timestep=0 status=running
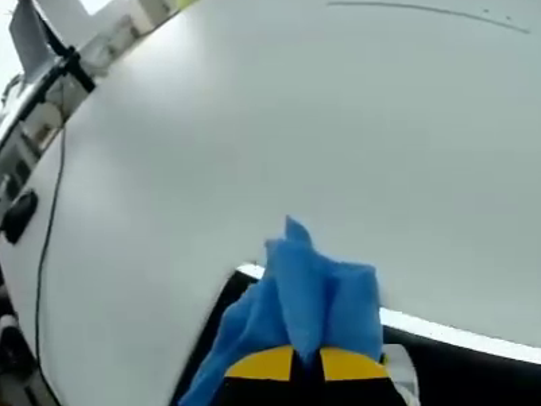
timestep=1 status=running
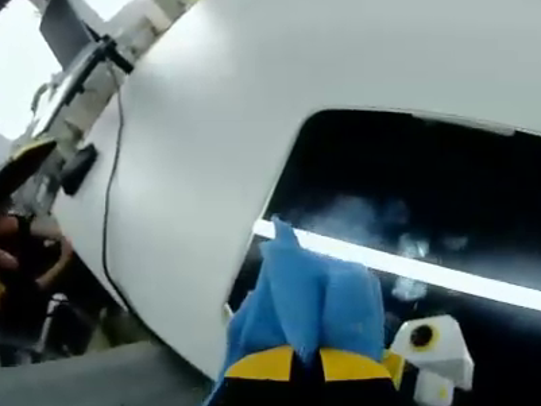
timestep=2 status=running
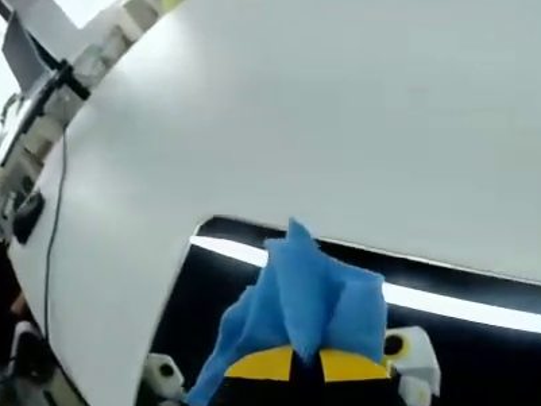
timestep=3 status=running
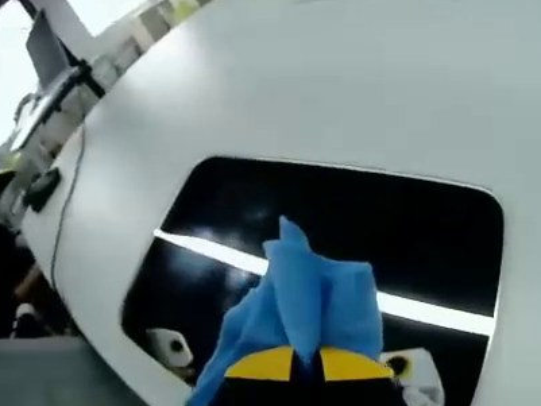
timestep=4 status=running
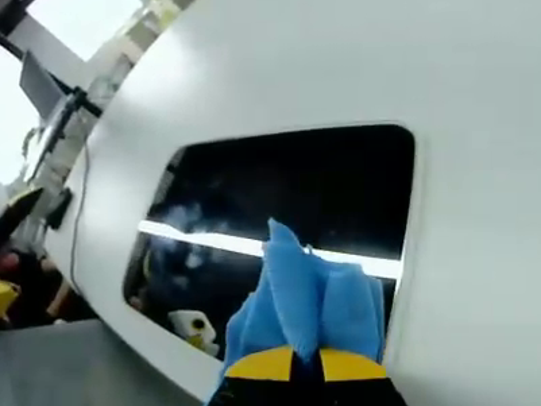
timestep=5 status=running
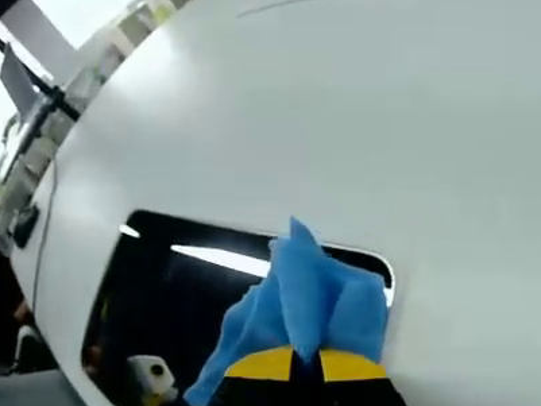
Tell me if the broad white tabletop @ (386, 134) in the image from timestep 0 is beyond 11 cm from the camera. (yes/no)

yes

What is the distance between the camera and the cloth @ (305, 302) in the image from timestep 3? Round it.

roughly 11 cm

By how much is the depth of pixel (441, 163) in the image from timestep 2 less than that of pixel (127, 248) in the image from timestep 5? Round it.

8 cm

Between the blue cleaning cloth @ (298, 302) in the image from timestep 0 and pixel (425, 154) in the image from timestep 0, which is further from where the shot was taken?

pixel (425, 154) in the image from timestep 0

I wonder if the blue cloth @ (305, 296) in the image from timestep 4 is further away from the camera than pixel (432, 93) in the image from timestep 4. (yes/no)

no

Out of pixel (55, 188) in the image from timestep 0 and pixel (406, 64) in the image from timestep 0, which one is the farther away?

pixel (55, 188) in the image from timestep 0

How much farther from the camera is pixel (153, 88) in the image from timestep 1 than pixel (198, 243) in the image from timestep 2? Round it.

23 cm

